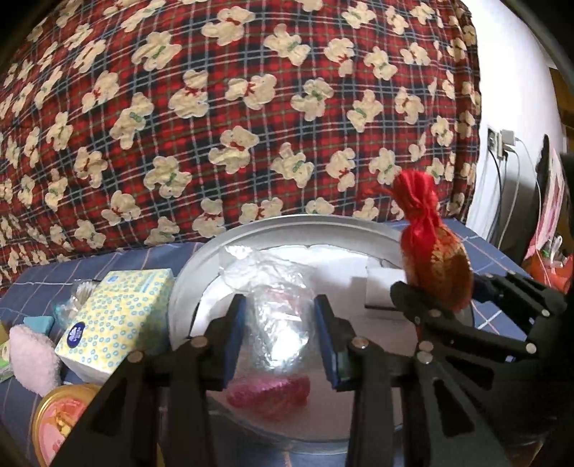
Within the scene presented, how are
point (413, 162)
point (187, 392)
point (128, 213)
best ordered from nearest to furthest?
point (187, 392) < point (128, 213) < point (413, 162)

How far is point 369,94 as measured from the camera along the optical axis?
0.304m

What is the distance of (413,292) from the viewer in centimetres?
11.8

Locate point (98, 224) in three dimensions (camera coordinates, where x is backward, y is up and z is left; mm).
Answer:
(-293, 38, 327)

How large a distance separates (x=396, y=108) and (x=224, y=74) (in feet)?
1.036

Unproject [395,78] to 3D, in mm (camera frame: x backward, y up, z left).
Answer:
(-287, 321, -221)

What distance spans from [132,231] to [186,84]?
0.257m

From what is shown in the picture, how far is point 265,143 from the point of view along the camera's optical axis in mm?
311

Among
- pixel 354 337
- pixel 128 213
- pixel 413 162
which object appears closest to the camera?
pixel 354 337

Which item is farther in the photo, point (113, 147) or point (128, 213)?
point (128, 213)

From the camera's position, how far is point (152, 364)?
0.215 feet

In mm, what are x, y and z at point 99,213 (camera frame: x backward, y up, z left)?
(-283, 56, 317)

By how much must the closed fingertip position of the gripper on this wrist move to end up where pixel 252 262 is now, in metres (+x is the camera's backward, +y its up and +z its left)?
(-0.003, 0.024, 0.017)

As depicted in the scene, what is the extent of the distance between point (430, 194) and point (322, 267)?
18.2cm

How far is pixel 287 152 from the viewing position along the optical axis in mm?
331

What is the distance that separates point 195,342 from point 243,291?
0.153 feet

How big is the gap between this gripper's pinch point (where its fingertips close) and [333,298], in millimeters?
125

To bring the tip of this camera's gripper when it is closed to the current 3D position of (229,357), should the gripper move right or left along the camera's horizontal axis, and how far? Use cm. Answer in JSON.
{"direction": "left", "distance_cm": 1.9}

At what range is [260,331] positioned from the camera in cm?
10.4

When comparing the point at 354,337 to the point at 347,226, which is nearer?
the point at 354,337

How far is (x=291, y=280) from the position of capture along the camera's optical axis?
0.129 m

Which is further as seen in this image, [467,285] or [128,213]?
[128,213]

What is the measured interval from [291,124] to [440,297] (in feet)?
1.011

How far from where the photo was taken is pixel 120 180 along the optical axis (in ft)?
0.887

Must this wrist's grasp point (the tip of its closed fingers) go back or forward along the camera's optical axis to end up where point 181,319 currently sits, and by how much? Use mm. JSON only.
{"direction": "forward", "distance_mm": 31}

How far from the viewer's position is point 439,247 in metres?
0.109

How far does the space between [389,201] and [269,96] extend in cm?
31.1
